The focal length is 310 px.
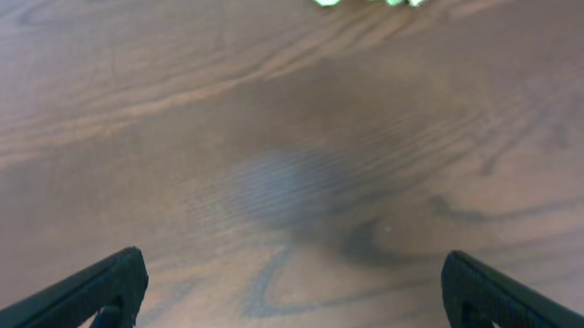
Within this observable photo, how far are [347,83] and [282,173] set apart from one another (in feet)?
0.392

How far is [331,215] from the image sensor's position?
0.861 feet

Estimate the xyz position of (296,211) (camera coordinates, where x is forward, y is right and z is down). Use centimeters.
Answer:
(26.7, 0.4, 4.1)

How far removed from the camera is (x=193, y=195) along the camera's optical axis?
11.16 inches

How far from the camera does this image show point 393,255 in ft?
0.799

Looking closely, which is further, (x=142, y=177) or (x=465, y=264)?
(x=142, y=177)

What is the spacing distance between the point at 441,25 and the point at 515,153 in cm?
16.7

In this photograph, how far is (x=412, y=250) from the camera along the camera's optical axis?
0.243 m

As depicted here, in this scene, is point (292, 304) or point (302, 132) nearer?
point (292, 304)

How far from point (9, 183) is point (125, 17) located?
24.8 cm

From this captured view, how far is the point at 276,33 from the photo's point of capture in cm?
36.5

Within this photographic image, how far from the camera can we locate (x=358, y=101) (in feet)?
1.016

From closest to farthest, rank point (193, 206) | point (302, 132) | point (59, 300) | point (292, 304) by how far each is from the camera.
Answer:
point (59, 300) → point (292, 304) → point (193, 206) → point (302, 132)

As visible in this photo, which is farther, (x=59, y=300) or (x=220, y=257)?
(x=220, y=257)

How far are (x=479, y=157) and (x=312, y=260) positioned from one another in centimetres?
17.2

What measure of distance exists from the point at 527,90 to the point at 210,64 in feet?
1.083

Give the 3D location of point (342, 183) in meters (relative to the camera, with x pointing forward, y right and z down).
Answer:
(0.274, 0.045, 0.017)

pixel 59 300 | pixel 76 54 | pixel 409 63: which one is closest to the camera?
pixel 59 300

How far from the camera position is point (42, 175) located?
31.1 centimetres

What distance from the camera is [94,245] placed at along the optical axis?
272 millimetres

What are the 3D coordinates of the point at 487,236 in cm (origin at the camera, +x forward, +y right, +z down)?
(24.2, 15.4, 5.7)

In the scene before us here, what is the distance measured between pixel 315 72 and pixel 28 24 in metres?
0.419

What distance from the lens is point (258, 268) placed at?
0.818 feet
